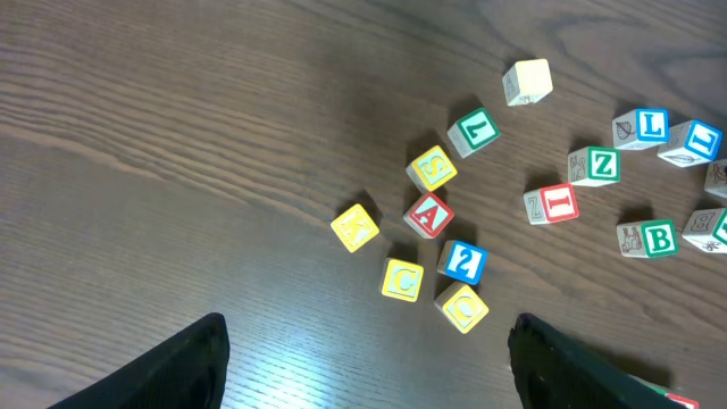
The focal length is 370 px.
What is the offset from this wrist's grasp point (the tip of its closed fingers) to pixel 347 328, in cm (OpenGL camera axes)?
(-1.6, -7.6, -23.1)

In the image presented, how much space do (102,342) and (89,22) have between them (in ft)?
0.96

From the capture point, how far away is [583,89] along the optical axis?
0.36 metres

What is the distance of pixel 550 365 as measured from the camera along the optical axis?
2.86 inches

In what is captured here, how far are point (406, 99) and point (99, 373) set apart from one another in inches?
14.26

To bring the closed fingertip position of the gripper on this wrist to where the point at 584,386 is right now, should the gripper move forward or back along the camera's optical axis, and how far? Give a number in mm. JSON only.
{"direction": "back", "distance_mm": 32}

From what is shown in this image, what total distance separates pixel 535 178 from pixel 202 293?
1.055ft

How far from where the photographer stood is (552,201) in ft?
1.03

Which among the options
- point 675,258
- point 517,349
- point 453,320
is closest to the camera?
point 517,349

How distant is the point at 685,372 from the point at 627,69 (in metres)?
0.29

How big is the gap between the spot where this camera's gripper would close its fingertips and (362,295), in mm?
239

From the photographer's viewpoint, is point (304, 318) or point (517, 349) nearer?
point (517, 349)

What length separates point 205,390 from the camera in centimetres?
8.6

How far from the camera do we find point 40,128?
329mm

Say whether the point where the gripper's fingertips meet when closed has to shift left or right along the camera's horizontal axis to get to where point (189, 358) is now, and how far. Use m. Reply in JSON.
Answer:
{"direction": "left", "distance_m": 0.037}

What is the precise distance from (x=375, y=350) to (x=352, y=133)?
19.7 cm

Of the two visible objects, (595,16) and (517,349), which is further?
(595,16)

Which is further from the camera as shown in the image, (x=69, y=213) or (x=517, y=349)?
(x=69, y=213)

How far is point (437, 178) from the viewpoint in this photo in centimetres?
31.3

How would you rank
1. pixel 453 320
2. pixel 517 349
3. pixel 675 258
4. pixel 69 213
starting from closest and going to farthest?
pixel 517 349, pixel 453 320, pixel 69 213, pixel 675 258

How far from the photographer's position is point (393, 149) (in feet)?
1.13

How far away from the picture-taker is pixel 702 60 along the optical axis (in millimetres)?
370

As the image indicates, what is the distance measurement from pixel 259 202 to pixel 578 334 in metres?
0.32

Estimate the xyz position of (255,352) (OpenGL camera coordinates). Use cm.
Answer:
(-9.7, -12.9, -32.0)

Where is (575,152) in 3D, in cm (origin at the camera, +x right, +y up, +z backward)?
(19.4, 4.8, -33.9)

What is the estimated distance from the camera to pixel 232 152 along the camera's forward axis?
1.101 ft

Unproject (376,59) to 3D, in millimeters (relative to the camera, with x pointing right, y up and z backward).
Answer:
(10, 139, -352)
